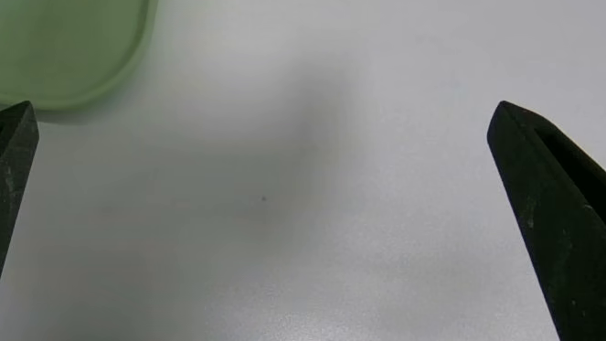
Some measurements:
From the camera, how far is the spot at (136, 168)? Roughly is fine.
About 21 cm.
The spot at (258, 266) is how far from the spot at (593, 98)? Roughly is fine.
My estimate is 14 cm.
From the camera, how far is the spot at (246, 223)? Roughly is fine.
Estimated at 21 cm.
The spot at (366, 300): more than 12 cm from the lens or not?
yes
